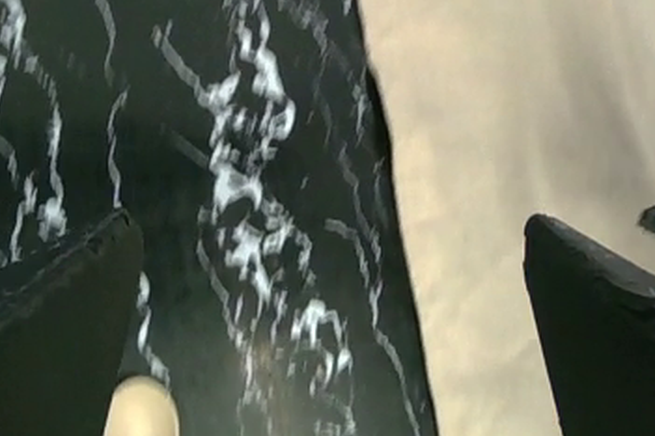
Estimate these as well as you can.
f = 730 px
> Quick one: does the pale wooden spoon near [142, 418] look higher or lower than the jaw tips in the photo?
lower
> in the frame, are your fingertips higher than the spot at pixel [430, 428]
yes
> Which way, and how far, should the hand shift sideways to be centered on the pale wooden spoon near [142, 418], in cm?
left: 8.5 centimetres
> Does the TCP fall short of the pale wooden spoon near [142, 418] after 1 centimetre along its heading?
yes
